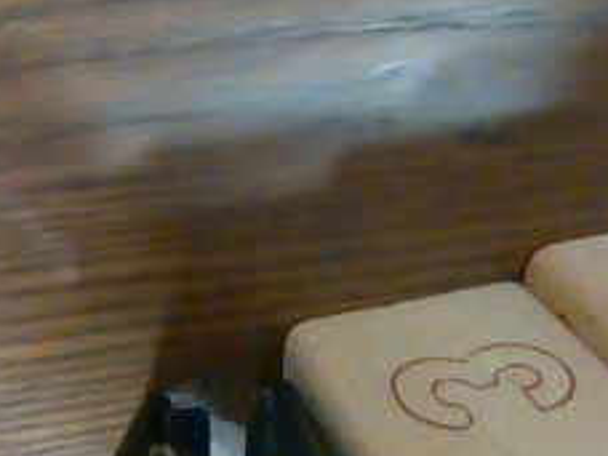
the spot at (406, 454) depth value = 82 mm
distance camera to the spot at (145, 241) = 85 mm
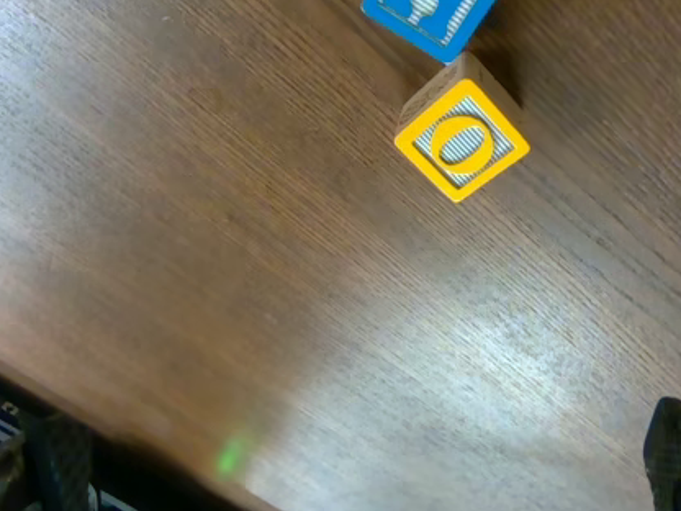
the spot at (284, 23) depth value = 180 mm
distance camera to the spot at (496, 218) = 206 mm
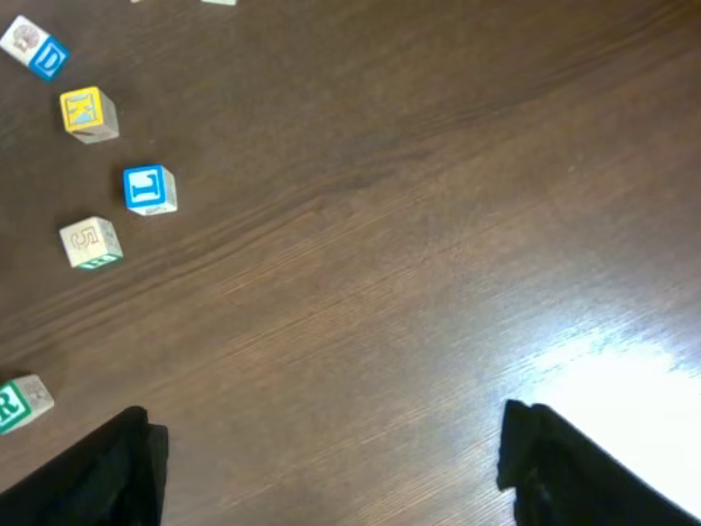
the spot at (406, 320) depth value = 385 mm
distance camera to the spot at (183, 215) = 377 mm
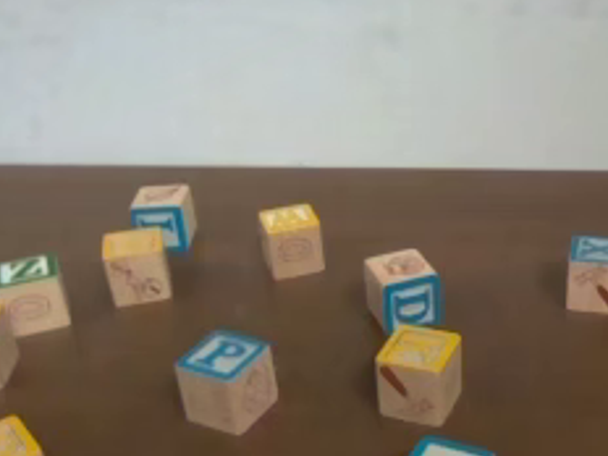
the spot at (35, 307) depth value = 472 mm
distance camera to the spot at (247, 284) = 504 mm
